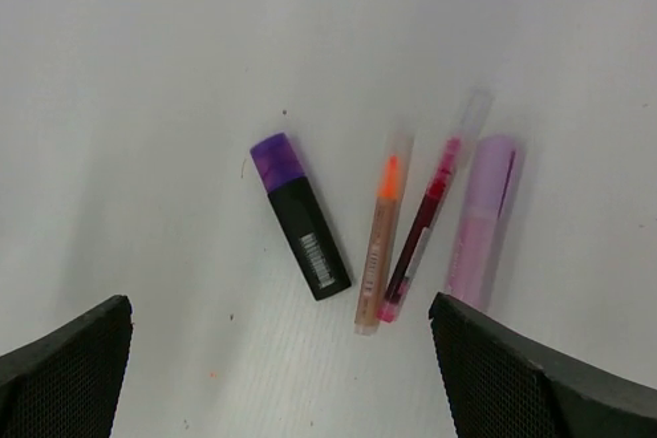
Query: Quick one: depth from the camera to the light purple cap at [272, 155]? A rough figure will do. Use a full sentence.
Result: Relative to the camera, the light purple cap at [272, 155] sits at a depth of 13 inches.
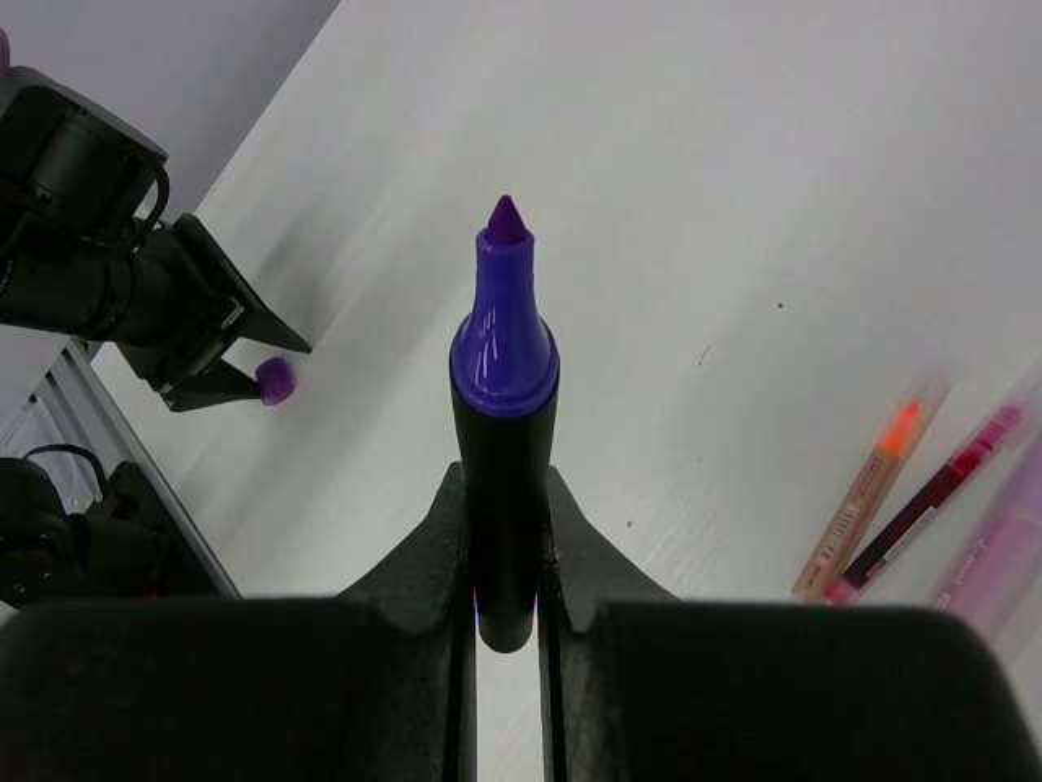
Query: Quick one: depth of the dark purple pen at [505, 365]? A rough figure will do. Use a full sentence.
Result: Relative to the camera, the dark purple pen at [505, 365] sits at a depth of 3 inches.
